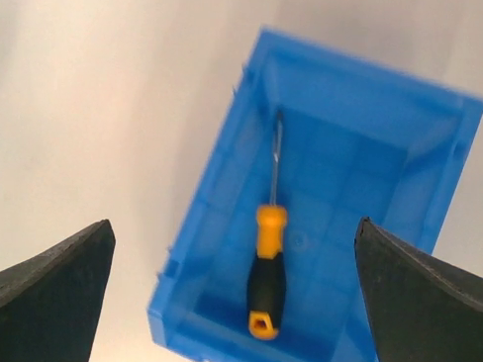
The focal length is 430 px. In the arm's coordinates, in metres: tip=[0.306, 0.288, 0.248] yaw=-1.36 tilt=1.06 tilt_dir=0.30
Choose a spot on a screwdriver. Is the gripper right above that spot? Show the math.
Screwdriver: at (266, 278)
Spot straight below the gripper: (267, 240)
Offset right in the image ≈ -0.001 m
Offset up in the image ≈ -0.030 m
Image right, in the arm's axes = (cos(yaw), sin(yaw)) = (cos(-1.36), sin(-1.36)) = (0.209, -0.978)
Image up, in the arm's axes = (-sin(yaw), cos(yaw)) = (0.978, 0.209)
Move = offset right × image right + offset up × image up = -0.001 × (0.209, -0.978) + (-0.030) × (0.978, 0.209) = (-0.030, -0.005) m
Goal = tip + move = (0.306, 0.288) + (-0.030, -0.005) = (0.276, 0.283) m
Distance to move = √((-0.030)² + (-0.005)²) = 0.030 m
Lined up (within 0.02 m)? 0.030 ≥ 0.02, so no
